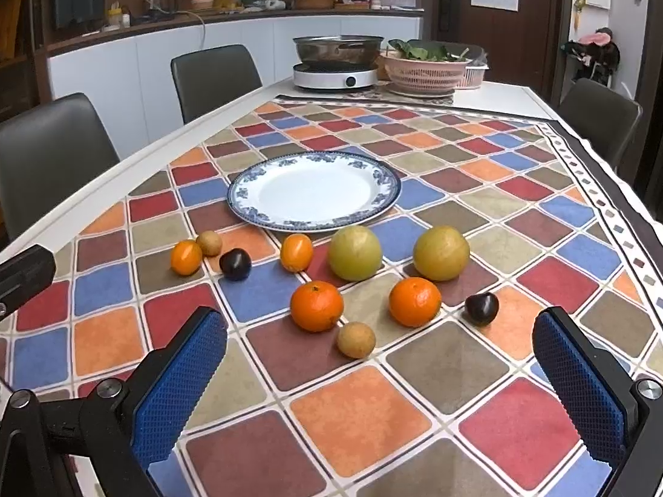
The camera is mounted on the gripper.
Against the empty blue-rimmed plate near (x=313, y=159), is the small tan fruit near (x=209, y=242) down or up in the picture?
down
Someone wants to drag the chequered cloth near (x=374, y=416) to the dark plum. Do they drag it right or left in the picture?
left
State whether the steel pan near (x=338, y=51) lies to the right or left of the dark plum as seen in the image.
right
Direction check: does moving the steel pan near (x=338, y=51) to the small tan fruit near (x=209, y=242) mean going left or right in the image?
left
